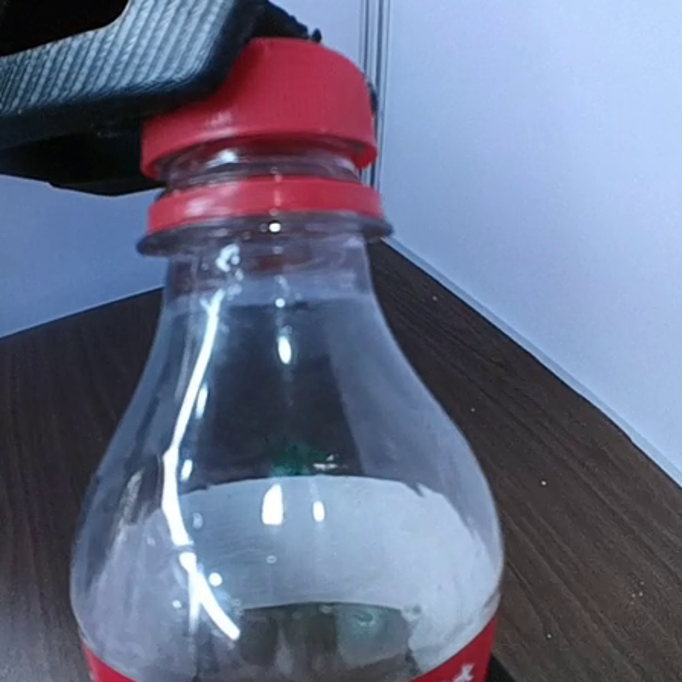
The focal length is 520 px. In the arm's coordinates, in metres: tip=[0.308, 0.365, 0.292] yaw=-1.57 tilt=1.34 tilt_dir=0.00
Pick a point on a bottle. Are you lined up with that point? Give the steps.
Bottle: at (290, 553)
Where the gripper would land if lowered vertically: (303, 625)
Offset right in the image ≈ -0.002 m
Offset up in the image ≈ -0.011 m (measured parallel to the ground, though from here the point appears above the landing spot)
Image right, in the arm's axes = (cos(yaw), sin(yaw)) = (cos(-1.57), sin(-1.57)) = (0.001, -1.000)
Image up, in the arm's axes = (-sin(yaw), cos(yaw)) = (1.000, 0.001)
Move = offset right × image right + offset up × image up = -0.002 × (0.001, -1.000) + (-0.011) × (1.000, 0.001) = (-0.011, 0.002) m
Target = tip + move = (0.308, 0.365) + (-0.011, 0.002) = (0.297, 0.367) m
Distance to move = √((-0.011)² + 0.002²) = 0.011 m
Lined up (within 0.02 m)? 0.011 < 0.02, so yes
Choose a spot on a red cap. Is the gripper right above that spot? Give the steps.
Red cap: at (290, 89)
Where the gripper would land if lowered vertically: (303, 625)
Offset right in the image ≈ -0.002 m
Offset up in the image ≈ 0.022 m
Image right, in the arm's axes = (cos(yaw), sin(yaw)) = (cos(-1.57), sin(-1.57)) = (0.001, -1.000)
Image up, in the arm's axes = (-sin(yaw), cos(yaw)) = (1.000, 0.001)
Move = offset right × image right + offset up × image up = -0.002 × (0.001, -1.000) + 0.022 × (1.000, 0.001) = (0.022, 0.002) m
Target = tip + move = (0.308, 0.365) + (0.022, 0.002) = (0.330, 0.367) m
Distance to move = √(0.022² + 0.002²) = 0.022 m
Lined up (within 0.02 m)? 0.022 ≥ 0.02, so no
